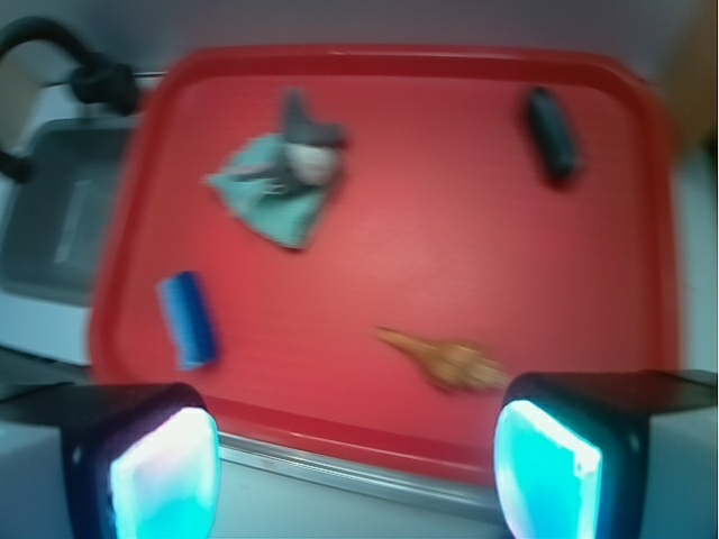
* **the point at (74, 131) to the point at (442, 498) straight line (cm):** 52.9
* **the point at (533, 53) distance to camera (cm):** 31.4
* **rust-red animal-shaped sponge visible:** no
* **the point at (274, 190) to the grey plush toy at (312, 152) straight line (cm):** 4.8
* **tan spiral seashell (x, y):** (444, 359)
* **the dark navy oval bar distance from viewpoint (cm):** 28.8
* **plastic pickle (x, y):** not in the image
